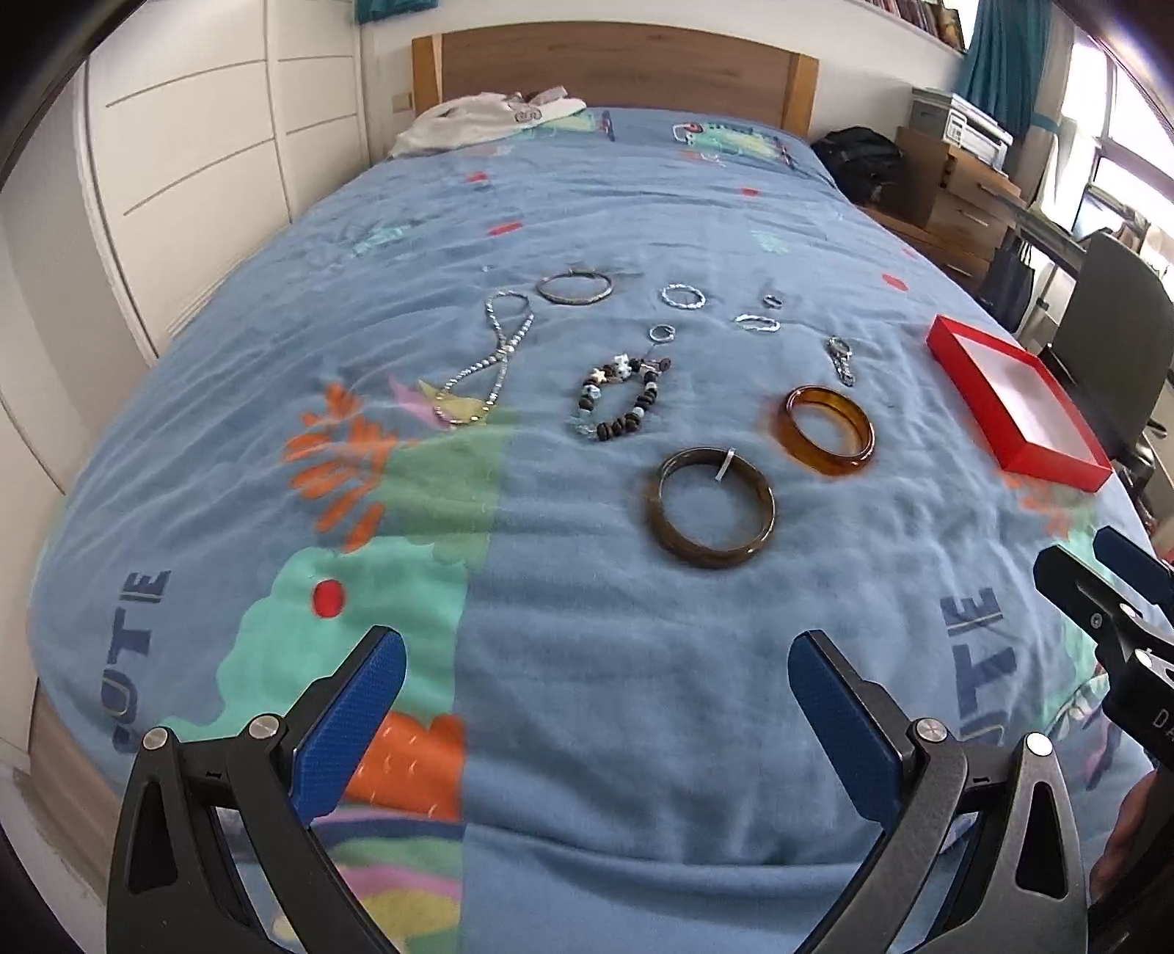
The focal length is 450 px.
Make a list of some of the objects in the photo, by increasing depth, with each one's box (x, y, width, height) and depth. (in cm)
dark brown bangle: [646, 448, 130, 121], 23.1 cm
dark brown bangle: [776, 385, 99, 91], 27.8 cm
beaded bracelet: [575, 354, 96, 88], 30.4 cm
silver keychain: [434, 291, 101, 135], 32.1 cm
silver keychain: [826, 336, 30, 51], 33.8 cm
silver ring: [733, 314, 48, 19], 35.7 cm
black backpack: [812, 126, 91, 78], 110.0 cm

